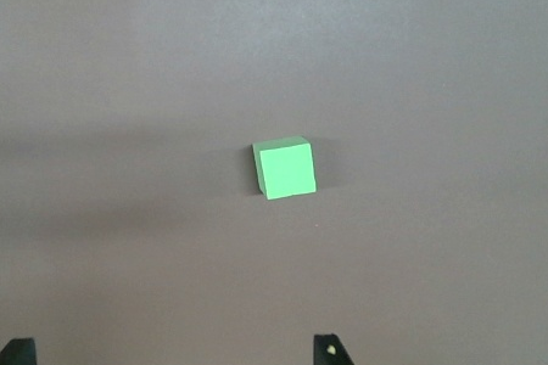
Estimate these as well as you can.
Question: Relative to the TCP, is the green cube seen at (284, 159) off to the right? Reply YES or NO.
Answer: YES

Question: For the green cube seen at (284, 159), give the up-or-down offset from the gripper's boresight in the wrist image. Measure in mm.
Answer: Up 28 mm

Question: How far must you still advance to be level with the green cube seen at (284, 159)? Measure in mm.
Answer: About 386 mm

